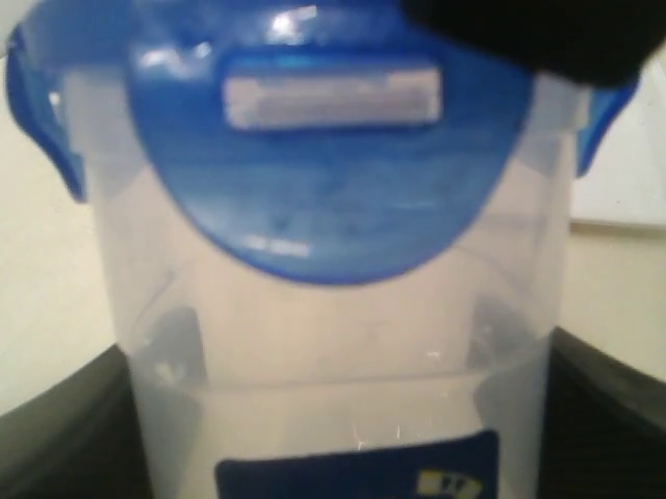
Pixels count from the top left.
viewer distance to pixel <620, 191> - 27 cm
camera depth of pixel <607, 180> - 27 cm
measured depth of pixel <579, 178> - 28 cm
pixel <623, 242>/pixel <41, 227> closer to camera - pixel <623, 242>
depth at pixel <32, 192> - 30 cm
